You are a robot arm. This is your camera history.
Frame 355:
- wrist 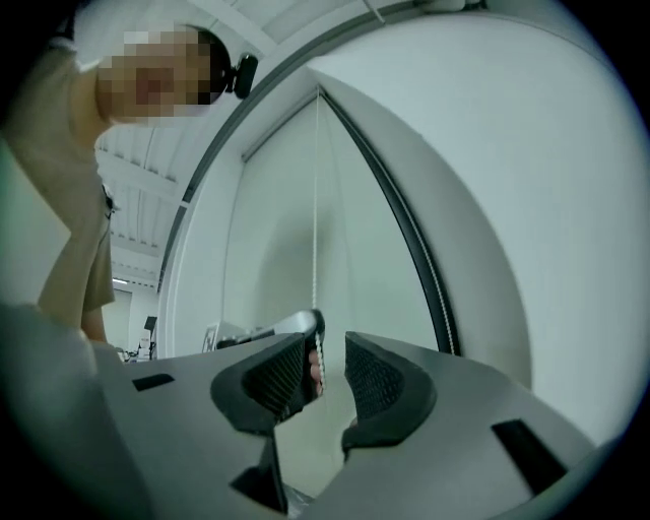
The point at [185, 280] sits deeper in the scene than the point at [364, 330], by 25.3 cm.
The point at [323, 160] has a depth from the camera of 46.3 cm.
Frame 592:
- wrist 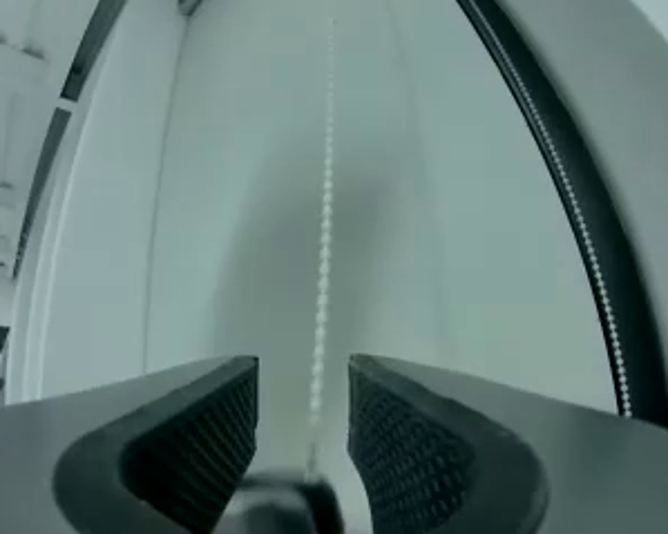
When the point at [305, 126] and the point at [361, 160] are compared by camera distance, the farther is the point at [305, 126].
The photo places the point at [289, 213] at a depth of 41.6 cm.
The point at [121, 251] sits 66.5 cm from the camera.
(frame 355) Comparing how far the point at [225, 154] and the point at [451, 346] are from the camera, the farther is the point at [225, 154].
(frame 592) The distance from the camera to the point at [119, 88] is 70.3 cm.
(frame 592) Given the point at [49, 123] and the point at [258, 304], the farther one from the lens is the point at [49, 123].
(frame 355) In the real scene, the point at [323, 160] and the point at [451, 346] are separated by 57.9 cm, point to point.
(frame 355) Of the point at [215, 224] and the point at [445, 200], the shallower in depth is the point at [445, 200].
